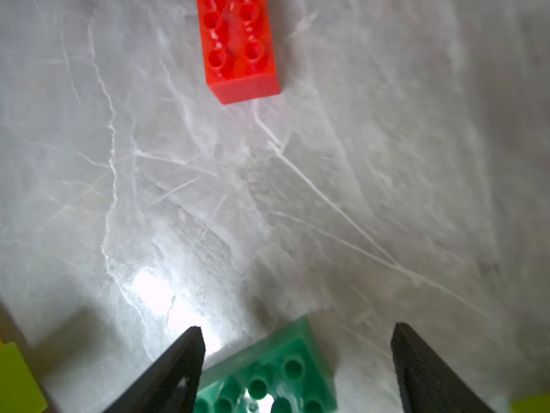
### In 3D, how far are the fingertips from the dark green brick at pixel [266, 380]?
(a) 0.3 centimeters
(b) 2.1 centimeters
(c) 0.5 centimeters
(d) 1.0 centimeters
(b) 2.1 centimeters

